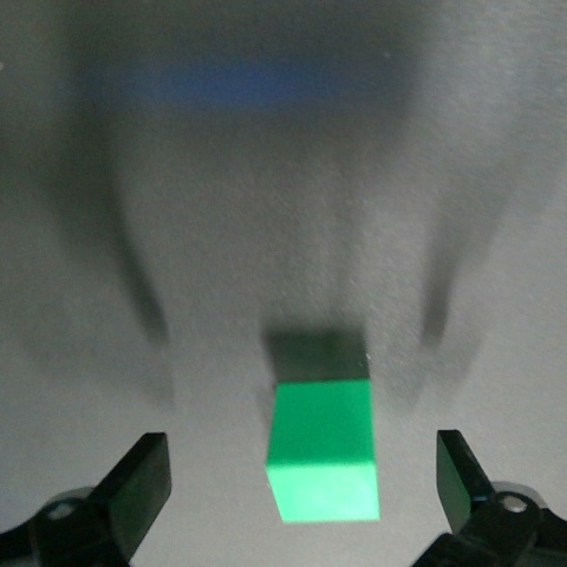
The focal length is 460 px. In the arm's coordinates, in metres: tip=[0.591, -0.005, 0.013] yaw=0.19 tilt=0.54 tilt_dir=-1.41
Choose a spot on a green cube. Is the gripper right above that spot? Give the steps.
Green cube: at (320, 461)
Going straight down, the gripper lands at: (304, 461)
Gap right in the image: about 0.007 m
Gap up in the image: about 0.022 m
Image right, in the arm's axes = (cos(yaw), sin(yaw)) = (cos(0.19), sin(0.19)) = (0.982, 0.189)
Image up, in the arm's axes = (-sin(yaw), cos(yaw)) = (-0.189, 0.982)
Move = gap right * image right + gap up * image up = 0.007 * (0.982, 0.189) + 0.022 * (-0.189, 0.982) = (0.003, 0.023) m
Target = tip + move = (0.591, -0.005) + (0.003, 0.023) = (0.594, 0.018) m
Length of the move = sqrt(0.003^2 + 0.023^2) = 0.023 m
Lined up (within 0.02 m)? 0.023 >= 0.02, so no
